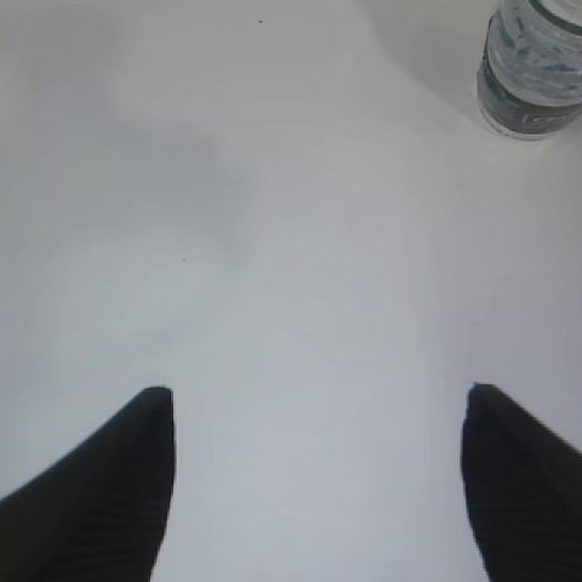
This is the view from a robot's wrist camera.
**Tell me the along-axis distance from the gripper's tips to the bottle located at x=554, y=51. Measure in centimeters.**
The approach-axis offset between the TCP and the bottle located at x=554, y=51 is 14.3 centimeters.

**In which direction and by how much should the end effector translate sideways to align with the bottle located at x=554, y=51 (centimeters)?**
The left/right gap between the gripper fingers and the bottle located at x=554, y=51 measures 9.1 centimeters to the right.

